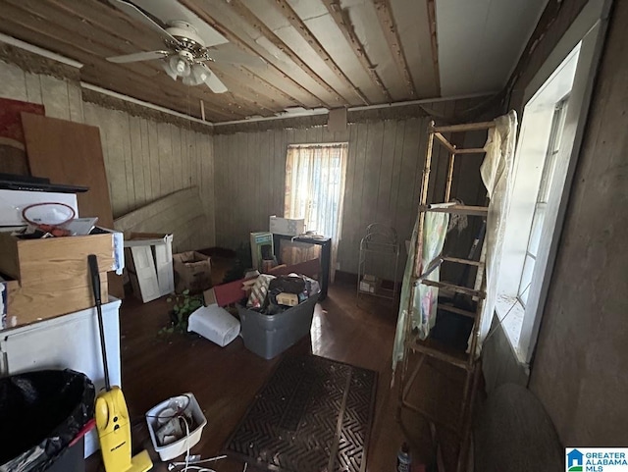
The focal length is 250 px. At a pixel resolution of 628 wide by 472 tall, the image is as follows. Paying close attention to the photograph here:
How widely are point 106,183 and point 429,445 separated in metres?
3.64

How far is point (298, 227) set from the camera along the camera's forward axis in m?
3.46

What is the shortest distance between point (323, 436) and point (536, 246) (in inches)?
67.2

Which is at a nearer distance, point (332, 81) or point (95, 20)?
point (95, 20)

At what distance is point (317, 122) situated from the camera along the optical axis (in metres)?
3.67

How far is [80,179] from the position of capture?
2.55 meters

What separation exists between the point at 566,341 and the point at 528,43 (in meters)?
2.00

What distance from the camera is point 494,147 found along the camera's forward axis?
121 centimetres

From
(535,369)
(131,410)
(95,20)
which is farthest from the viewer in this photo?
(95,20)

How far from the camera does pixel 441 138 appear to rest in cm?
134

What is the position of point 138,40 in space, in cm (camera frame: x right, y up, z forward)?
(-139, 155, 200)

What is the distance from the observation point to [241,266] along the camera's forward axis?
11.8ft

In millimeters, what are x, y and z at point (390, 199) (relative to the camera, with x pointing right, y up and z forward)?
(1016, 485, 3348)

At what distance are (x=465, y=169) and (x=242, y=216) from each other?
11.5ft

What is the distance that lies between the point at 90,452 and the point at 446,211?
215 centimetres

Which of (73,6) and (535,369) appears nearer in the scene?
(535,369)

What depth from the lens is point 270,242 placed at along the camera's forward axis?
143 inches

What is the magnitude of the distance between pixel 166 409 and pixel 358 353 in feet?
4.65

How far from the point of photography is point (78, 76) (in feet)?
8.50

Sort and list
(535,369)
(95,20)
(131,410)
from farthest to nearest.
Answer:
(95,20)
(131,410)
(535,369)

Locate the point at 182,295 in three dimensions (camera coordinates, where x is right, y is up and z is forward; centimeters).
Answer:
(-161, -73, 305)

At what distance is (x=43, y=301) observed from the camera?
3.42 ft

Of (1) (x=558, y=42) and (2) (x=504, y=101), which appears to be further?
(2) (x=504, y=101)
